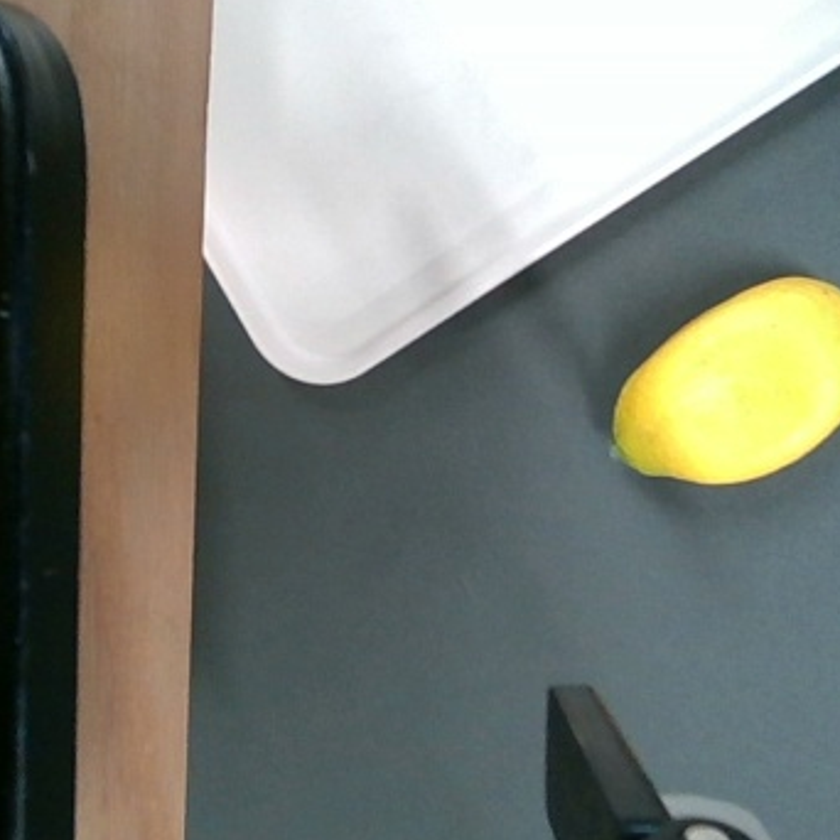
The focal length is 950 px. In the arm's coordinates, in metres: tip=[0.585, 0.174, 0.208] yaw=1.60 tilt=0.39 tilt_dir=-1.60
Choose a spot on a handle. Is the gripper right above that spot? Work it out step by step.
Handle: at (38, 163)
Going straight down, the gripper lands at: (520, 455)
Gap right in the picture ≈ -0.010 m
Gap up in the picture ≈ 0.083 m
Picture right, in the arm's axes = (cos(yaw), sin(yaw)) = (cos(1.60), sin(1.60)) = (-0.029, 1.000)
Picture up, in the arm's axes = (-sin(yaw), cos(yaw)) = (-1.000, -0.029)
Move = gap right × picture right + gap up × picture up = -0.010 × (-0.029, 1.000) + 0.083 × (-1.000, -0.029) = (-0.083, -0.012) m
Goal = tip + move = (0.585, 0.174) + (-0.083, -0.012) = (0.502, 0.162) m
Distance to move = √((-0.083)² + (-0.012)²) = 0.084 m
Lined up (within 0.02 m)? 0.084 ≥ 0.02, so no
